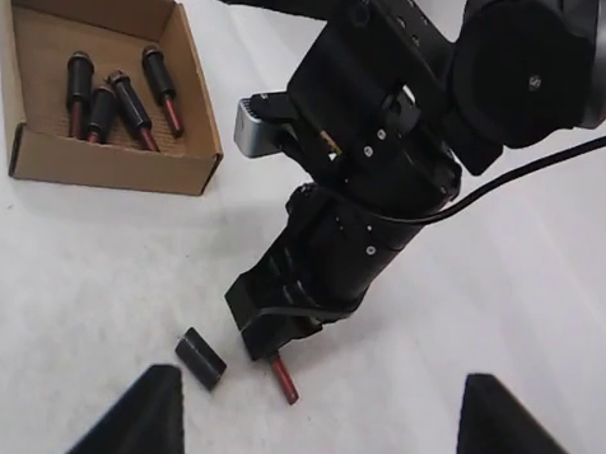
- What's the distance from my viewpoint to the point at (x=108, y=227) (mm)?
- ~394 mm
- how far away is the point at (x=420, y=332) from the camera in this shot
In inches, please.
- ~18.9 in
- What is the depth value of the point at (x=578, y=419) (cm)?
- ~50.5 cm
